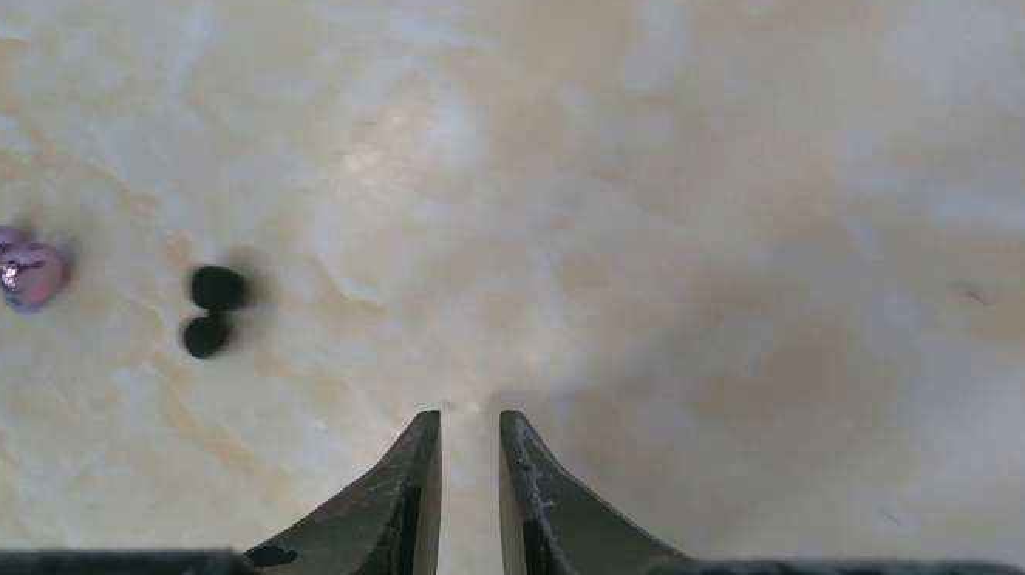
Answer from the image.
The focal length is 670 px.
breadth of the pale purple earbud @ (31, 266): 2.0 centimeters
